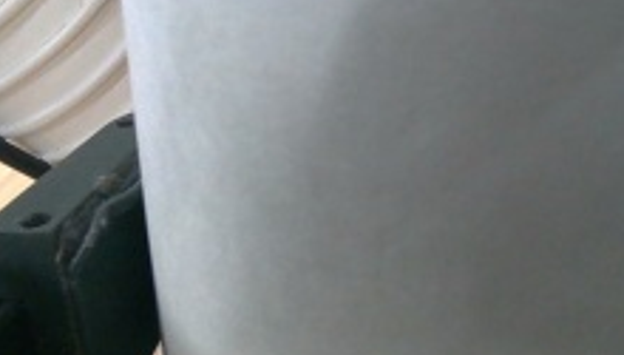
Estimate the camera's range to pixel (438, 299). Answer in m. Answer: 0.05 metres
Pixel (574, 274) is less than 0.06 metres from camera, true? Answer: yes
Is the cup wall at (523, 146) less than 0.09 metres from the camera? Answer: yes
Depth-wise, pixel (86, 308) or pixel (367, 149): which comes first? Answer: pixel (367, 149)
